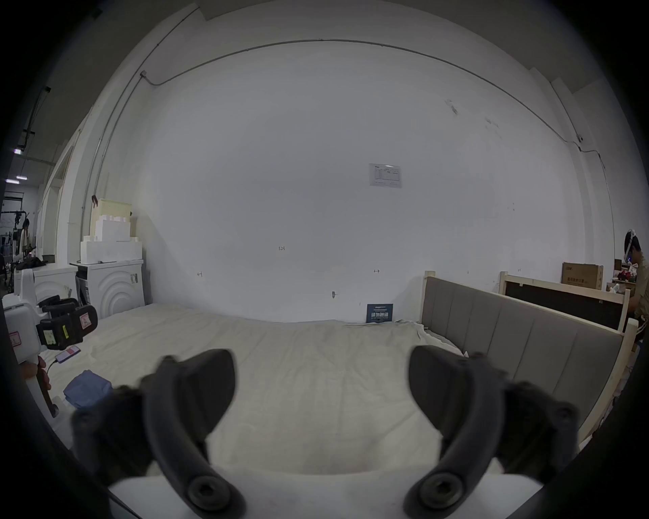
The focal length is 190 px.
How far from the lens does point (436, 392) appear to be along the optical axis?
0.063 meters

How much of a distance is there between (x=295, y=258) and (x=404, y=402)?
96.6 centimetres

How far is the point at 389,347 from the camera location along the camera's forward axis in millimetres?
792

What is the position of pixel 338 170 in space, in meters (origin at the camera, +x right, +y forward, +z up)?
(0.085, 1.159, 0.579)

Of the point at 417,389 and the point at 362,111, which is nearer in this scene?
the point at 417,389

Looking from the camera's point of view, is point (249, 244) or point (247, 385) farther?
point (249, 244)

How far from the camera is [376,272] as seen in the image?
1.187 metres

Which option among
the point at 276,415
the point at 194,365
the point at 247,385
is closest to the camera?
the point at 194,365

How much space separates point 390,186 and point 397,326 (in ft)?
2.910

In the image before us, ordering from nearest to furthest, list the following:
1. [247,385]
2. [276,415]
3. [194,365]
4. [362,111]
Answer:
[194,365], [276,415], [247,385], [362,111]

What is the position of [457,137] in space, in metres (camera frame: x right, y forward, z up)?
(1.088, 1.120, 1.008)

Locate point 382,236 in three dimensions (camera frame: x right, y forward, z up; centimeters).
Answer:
(36.4, 117.7, 15.0)

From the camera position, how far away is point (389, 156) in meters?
1.149

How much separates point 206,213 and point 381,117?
4.778 feet

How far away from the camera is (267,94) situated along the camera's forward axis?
1119 mm

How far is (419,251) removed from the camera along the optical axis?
1176mm

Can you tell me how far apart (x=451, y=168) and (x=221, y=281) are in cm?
186.2

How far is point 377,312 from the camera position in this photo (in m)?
1.194

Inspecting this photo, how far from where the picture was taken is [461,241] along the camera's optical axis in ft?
3.822

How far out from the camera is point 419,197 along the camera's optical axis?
1160 mm

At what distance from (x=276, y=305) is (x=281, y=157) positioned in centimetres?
99.1

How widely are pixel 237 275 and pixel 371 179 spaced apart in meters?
1.090

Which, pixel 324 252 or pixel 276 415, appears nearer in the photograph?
pixel 276 415
